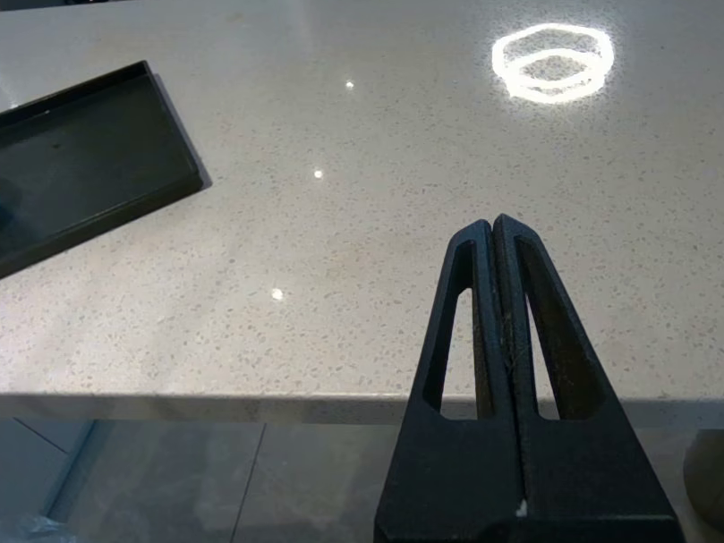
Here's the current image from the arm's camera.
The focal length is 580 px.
How far apart are the tray at pixel (95, 152) and point (444, 71) in real space, point to point?
Answer:
Point (444, 71) lies at a distance from the tray at pixel (95, 152) of about 332 mm.
From the camera, how far is the tray at pixel (95, 152)?
Answer:
The z-distance from the camera to the tray at pixel (95, 152) is 568 mm.
how far is it point (268, 0) to point (415, 85)
Answer:
The actual distance between point (268, 0) and point (415, 85) is close to 302 mm.
Which of point (169, 325) or point (236, 479) is the shorter distance from the camera?
Answer:
Between point (169, 325) and point (236, 479), the lens is nearest to point (169, 325).
Given point (268, 0) and point (415, 85), return the one farther from the camera.
Answer:
In this photo, of point (268, 0) and point (415, 85), the more distant one is point (268, 0).
How far does the camera sit from point (282, 436)?
Answer:
Point (282, 436) lies at roughly 1243 mm from the camera.
Where along the depth axis is point (444, 71), counting from the camera?
Answer:
In this image, the depth of point (444, 71) is roughly 541 mm.
